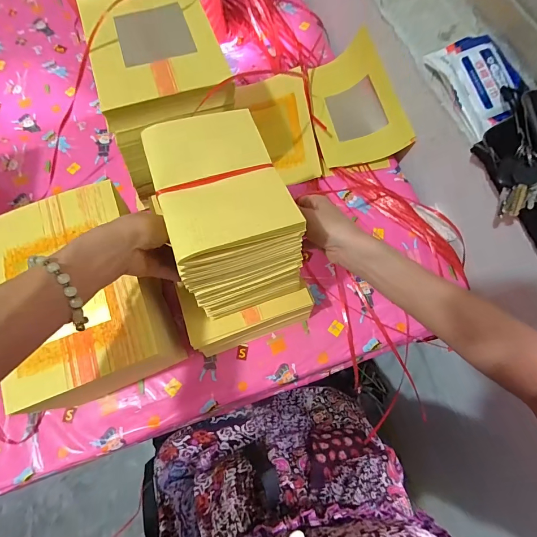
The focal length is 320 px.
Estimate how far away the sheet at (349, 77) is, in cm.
58.7
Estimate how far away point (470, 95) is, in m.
0.43
